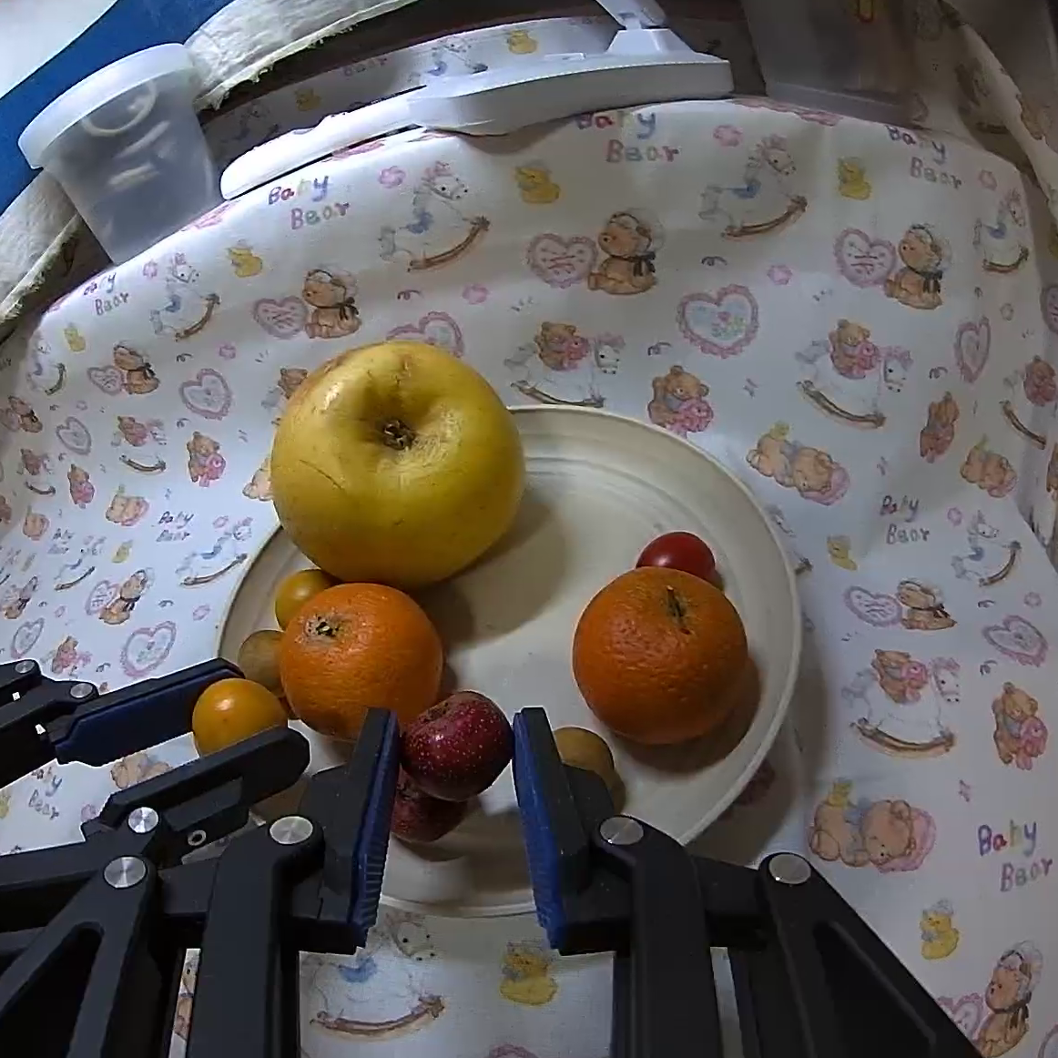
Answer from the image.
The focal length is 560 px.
Would a rightward swipe starting at the small orange fruit at pixel <361, 649>, as seen by the camera, head toward the small dark red fruit at pixel <675, 551>? Answer: yes
Which is horizontally closer to the right edge of the image, the small orange fruit at pixel <361, 649> or the small dark red fruit at pixel <675, 551>? Answer: the small dark red fruit
